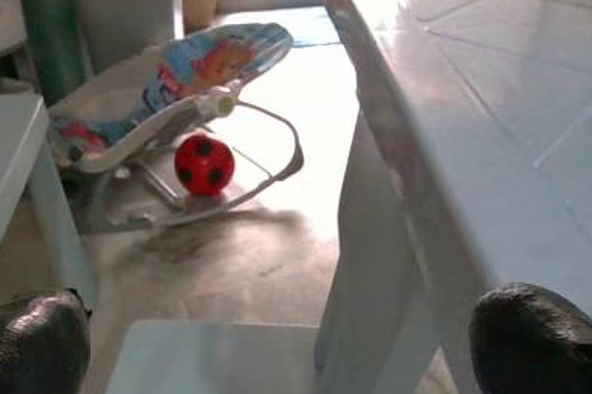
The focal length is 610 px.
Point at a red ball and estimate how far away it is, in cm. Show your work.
Pixel: (204, 160)
Edge pixels: (183, 143), (225, 185)
Apparent size = sqrt((225 - 183)**2 + (185 - 143)**2) = 59 px
Actual size ~ 14.4 cm
Depth = focal length * actual size / apparent size = 610 * 14.4 / 59 = 148.9 cm
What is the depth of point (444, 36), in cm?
32.9
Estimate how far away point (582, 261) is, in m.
0.160
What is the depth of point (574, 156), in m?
0.213
